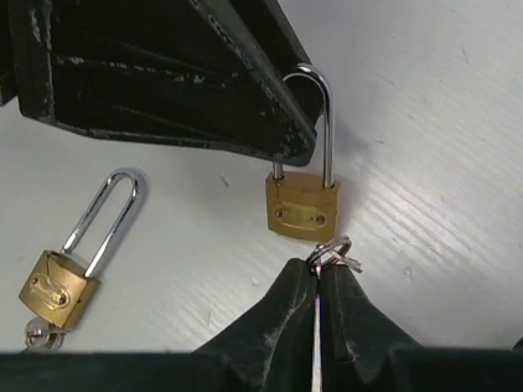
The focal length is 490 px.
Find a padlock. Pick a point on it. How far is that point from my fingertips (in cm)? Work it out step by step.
Where the fingertips would meet: at (318, 273), depth ≈ 14.9 cm
Padlock: at (58, 290), depth ≈ 22.4 cm
Forward = object depth − fingertip depth = 22.4 − 14.9 = 7.5 cm
Right of the fingertips ≈ -12.2 cm
Down from the fingertips ≈ 1.8 cm
Distance = √(forward² + right² + down²) = √(7.5² + (-12.2)² + 1.8²) = 14.4 cm
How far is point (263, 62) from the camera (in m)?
0.142
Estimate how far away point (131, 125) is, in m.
0.149
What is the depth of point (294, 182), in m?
0.197
